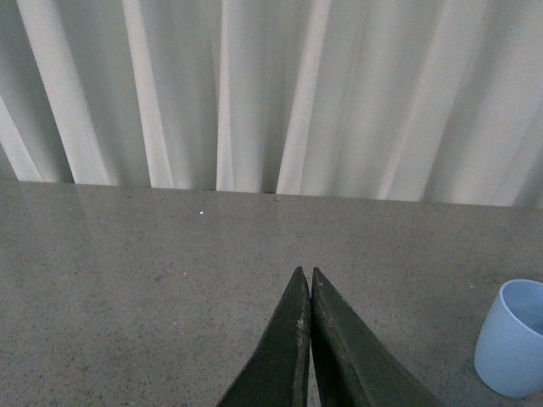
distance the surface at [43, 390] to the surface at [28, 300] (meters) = 0.14
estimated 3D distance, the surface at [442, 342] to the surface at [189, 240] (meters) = 0.38
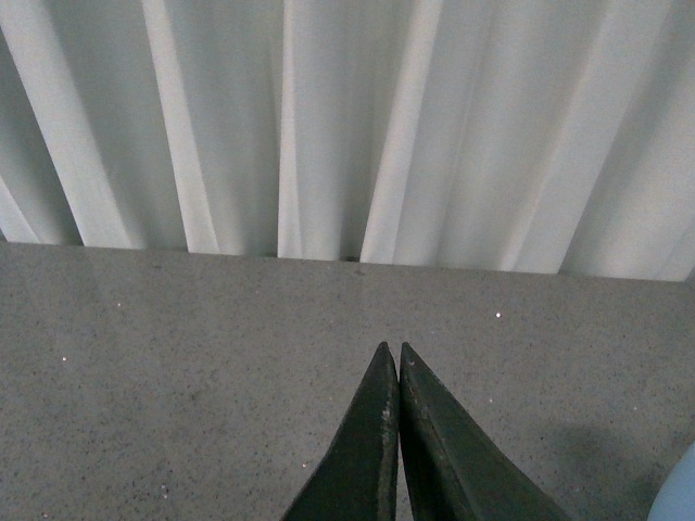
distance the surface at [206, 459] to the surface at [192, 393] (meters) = 0.08
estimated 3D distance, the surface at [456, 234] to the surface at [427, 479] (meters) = 0.56
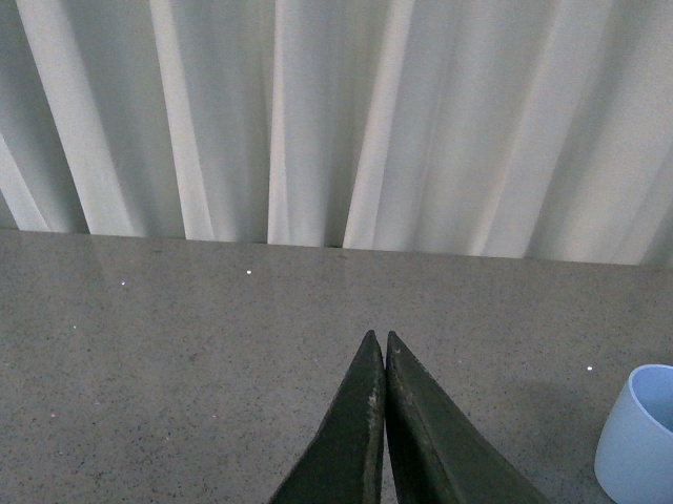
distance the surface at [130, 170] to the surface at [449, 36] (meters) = 0.46
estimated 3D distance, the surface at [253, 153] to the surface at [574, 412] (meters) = 0.50
